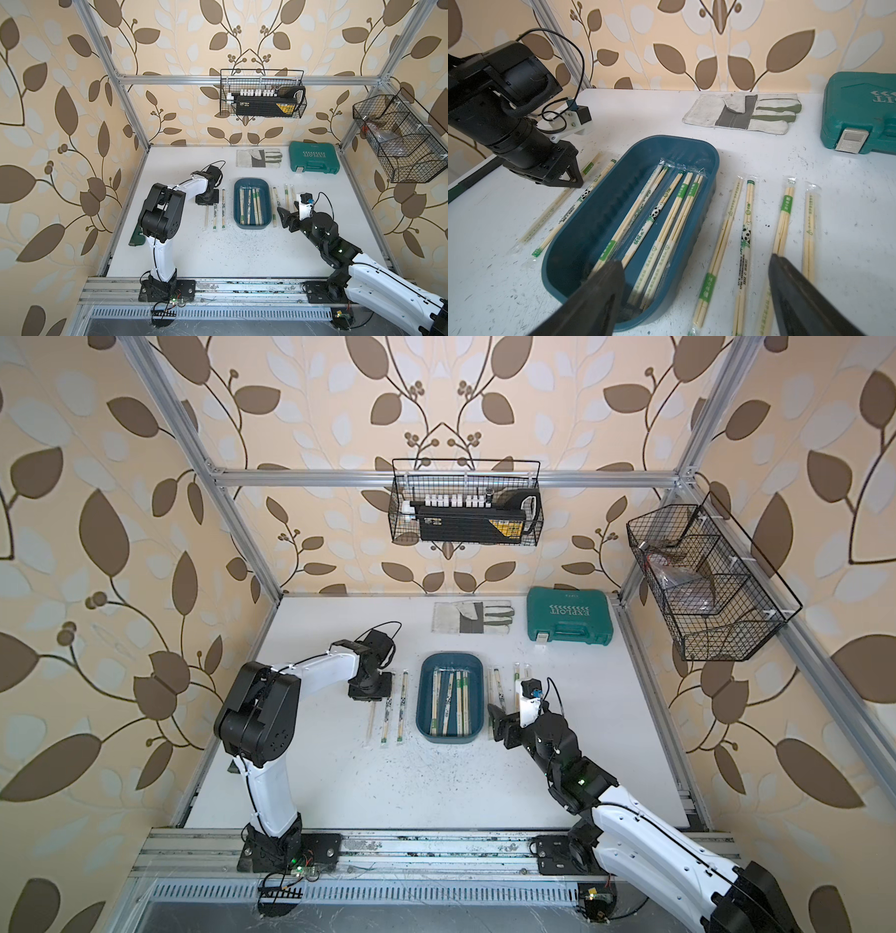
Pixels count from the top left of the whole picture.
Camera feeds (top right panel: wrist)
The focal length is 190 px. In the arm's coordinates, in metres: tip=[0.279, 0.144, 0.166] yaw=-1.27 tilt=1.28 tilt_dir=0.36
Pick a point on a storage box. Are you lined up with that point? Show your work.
Storage box: pixel (704, 152)
Going straight down, the gripper lands at: (719, 328)
Offset right in the picture ~ -0.002 m
Offset up in the picture ~ 0.208 m
Picture right, in the arm's axes = (cos(yaw), sin(yaw)) = (cos(-1.27), sin(-1.27)) = (0.296, -0.955)
Picture up, in the arm's axes = (-sin(yaw), cos(yaw)) = (0.955, 0.296)
Move = offset right * picture right + offset up * picture up = -0.002 * (0.296, -0.955) + 0.208 * (0.955, 0.296) = (0.198, 0.063) m
Target = tip + move = (0.279, 0.144) + (0.198, 0.063) = (0.477, 0.207) m
Length of the move = sqrt(0.198**2 + 0.063**2) = 0.208 m
Lined up (within 0.02 m)? 0.208 >= 0.02, so no
